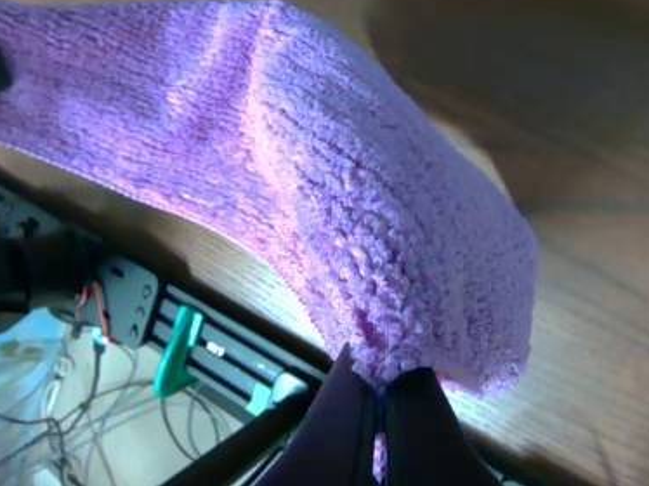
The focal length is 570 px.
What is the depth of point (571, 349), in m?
0.377
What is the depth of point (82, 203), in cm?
53.8
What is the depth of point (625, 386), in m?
0.364
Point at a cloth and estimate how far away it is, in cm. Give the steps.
Location: (203, 103)
Opposite edges: (187, 218), (313, 18)
Size in the image = √((313 − 187)² + (218 − 18)²) = 236 px
Actual size ≈ 7.8 cm
Distance = focal length × actual size / size in the image = 570 × 7.8 / 236 = 18.8 cm
